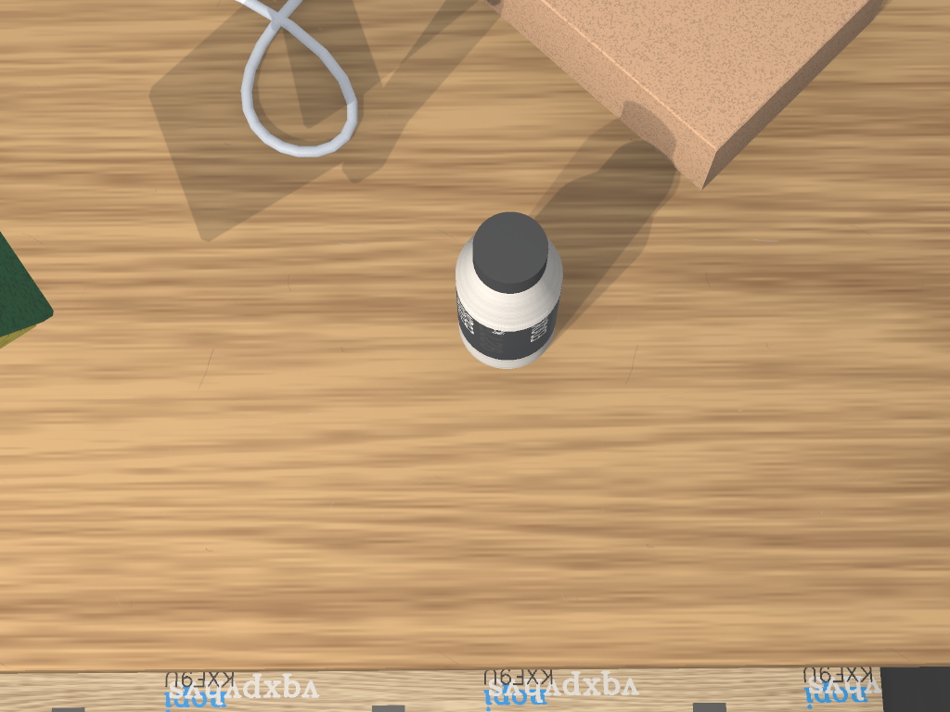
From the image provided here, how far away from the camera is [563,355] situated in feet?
2.094

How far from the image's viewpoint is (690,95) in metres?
0.622

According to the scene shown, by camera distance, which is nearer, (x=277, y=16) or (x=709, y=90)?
(x=709, y=90)

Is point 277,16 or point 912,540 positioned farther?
point 277,16

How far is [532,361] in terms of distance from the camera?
636 mm

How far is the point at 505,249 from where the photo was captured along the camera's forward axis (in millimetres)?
546

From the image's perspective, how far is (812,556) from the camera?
2.009 feet

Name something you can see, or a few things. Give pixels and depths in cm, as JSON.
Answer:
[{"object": "bottle", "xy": [507, 291], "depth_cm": 55.2}]

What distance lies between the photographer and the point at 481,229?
54.8cm

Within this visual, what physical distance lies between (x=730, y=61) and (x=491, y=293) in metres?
0.168

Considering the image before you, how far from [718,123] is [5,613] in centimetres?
38.2

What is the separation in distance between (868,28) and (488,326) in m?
0.261

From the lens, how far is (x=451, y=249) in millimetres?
653

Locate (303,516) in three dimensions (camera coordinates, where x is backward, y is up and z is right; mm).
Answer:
(-619, -72, -76)

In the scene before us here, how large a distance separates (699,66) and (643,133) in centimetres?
4.7

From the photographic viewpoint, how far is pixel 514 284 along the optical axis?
54.3 cm

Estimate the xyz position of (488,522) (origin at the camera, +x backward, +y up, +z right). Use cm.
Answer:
(-61.8, -7.4, 0.6)

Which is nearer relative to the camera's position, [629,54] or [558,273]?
[558,273]
